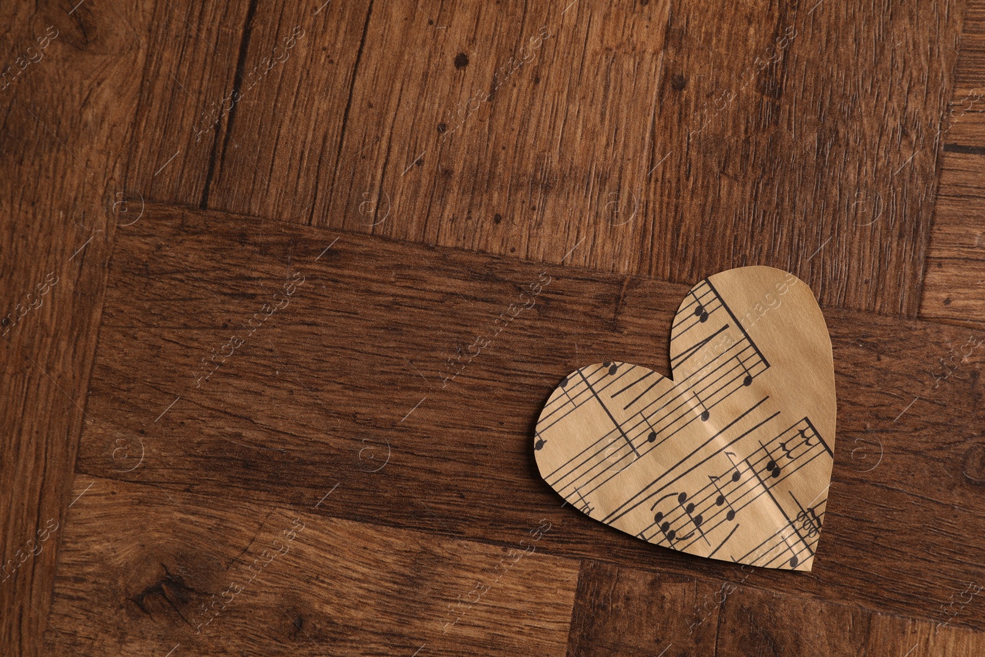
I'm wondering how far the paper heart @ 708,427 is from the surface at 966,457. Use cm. About 5.7 cm.
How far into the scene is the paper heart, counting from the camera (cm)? I'd estimate 17.7 cm.
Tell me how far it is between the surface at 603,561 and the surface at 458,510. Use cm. Looks like 3.3 cm.
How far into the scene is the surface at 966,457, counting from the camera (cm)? 17.9 cm, roughly.
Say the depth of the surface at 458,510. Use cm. Approximately 17.9 cm.
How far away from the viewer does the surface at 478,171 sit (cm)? Roughly 18.5 cm.
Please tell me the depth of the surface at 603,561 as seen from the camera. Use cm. Somewhere near 17.8 cm.
